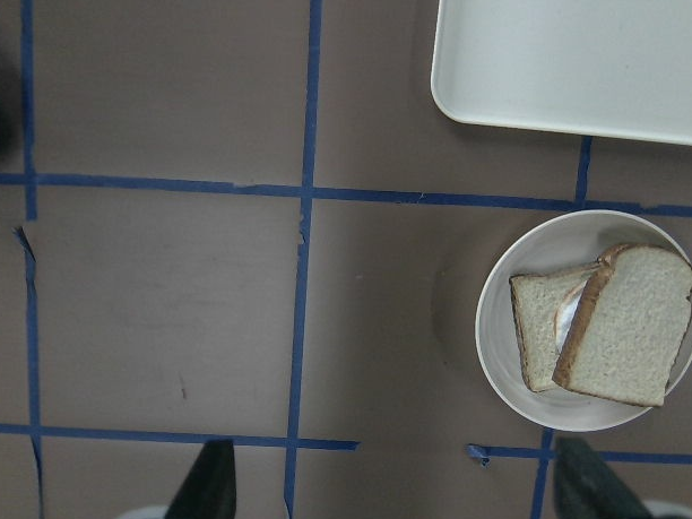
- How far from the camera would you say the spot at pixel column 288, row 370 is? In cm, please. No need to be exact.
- Depth: 48 centimeters.
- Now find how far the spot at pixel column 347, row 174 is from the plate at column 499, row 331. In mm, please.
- About 195 millimeters, straight-line.
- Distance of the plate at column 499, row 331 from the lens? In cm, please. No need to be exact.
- Around 47 centimeters.
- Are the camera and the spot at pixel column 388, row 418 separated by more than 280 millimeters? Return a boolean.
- true
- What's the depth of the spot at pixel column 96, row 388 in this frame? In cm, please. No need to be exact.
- 48 centimeters from the camera.
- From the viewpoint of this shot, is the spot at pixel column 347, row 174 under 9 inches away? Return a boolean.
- false
